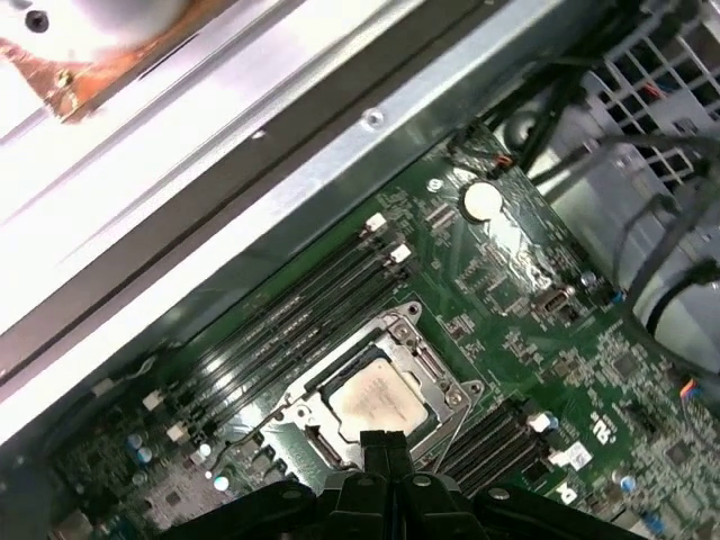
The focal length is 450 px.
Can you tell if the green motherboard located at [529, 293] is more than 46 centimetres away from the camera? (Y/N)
N

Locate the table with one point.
No table in view

